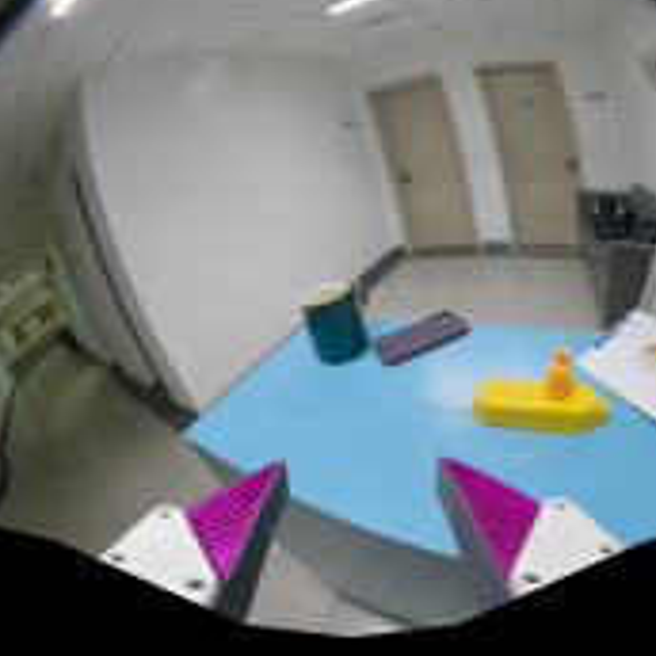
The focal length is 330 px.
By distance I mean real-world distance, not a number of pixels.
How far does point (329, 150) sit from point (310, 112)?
1.445ft

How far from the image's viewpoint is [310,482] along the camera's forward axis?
0.369m

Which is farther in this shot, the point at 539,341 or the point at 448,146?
the point at 448,146

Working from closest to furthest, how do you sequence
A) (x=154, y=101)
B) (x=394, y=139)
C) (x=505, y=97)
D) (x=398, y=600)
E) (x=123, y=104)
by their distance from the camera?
1. (x=398, y=600)
2. (x=123, y=104)
3. (x=154, y=101)
4. (x=505, y=97)
5. (x=394, y=139)

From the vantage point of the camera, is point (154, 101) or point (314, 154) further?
point (314, 154)

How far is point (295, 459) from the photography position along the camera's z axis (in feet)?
1.339

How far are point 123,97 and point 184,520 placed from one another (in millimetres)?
2264

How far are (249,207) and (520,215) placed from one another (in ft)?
8.868

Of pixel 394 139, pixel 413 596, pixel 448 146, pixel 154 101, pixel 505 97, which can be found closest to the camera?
pixel 413 596

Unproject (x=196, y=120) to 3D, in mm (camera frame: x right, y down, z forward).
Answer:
(-908, -1390, 1783)

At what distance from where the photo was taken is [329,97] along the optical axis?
9.403 feet

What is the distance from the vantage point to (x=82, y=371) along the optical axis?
150.63 inches

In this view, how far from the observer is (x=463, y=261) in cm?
322.6

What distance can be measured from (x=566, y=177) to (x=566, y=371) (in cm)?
341.4

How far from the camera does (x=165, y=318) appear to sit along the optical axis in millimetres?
1809

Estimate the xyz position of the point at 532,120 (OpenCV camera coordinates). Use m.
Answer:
(1.989, -2.118, 2.363)

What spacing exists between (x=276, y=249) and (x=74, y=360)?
4.693 m

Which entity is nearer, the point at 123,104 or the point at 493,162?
the point at 123,104

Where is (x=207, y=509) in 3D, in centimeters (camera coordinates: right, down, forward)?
(-4.5, 6.6, 10.4)

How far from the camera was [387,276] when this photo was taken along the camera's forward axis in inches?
135.38

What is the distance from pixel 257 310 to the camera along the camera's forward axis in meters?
2.352

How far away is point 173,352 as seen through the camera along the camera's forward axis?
1852mm

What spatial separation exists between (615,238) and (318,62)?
325.0 centimetres
